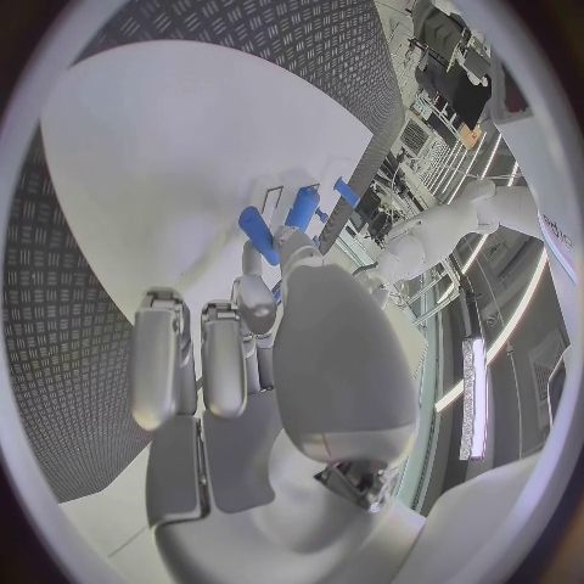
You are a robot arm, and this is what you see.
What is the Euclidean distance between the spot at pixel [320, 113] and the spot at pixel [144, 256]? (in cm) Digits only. 15.8
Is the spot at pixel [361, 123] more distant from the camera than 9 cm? yes
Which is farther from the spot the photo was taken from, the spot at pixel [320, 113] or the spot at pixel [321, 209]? spot at pixel [321, 209]
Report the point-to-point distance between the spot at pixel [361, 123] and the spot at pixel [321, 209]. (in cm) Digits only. 13.3
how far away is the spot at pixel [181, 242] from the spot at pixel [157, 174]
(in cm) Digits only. 4.1
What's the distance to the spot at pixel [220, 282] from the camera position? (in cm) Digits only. 15.9
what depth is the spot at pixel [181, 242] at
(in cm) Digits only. 9.0
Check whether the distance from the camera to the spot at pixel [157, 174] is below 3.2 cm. no
